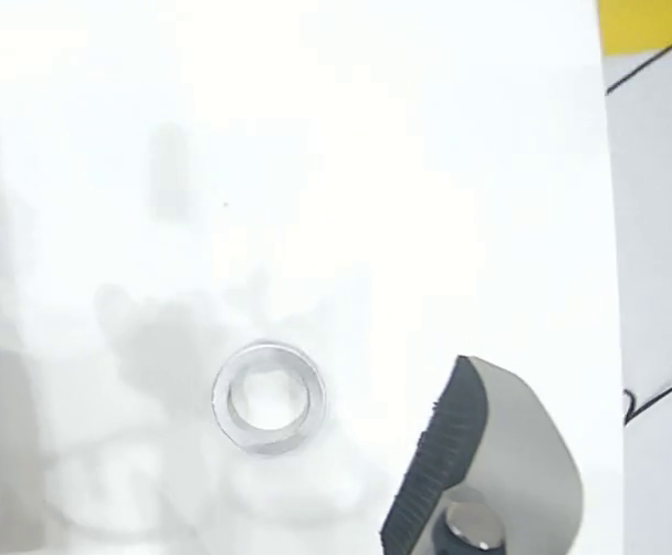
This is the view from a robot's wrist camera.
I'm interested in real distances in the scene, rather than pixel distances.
Please estimate how far the spot at pixel x=380, y=301 lies from the spot at pixel x=343, y=314.
1.8 centimetres.
Distance of the spot at pixel x=388, y=289 from the lens?
25.7 centimetres.
What distance separates the spot at pixel x=343, y=314 from the camera?
25.5 centimetres.
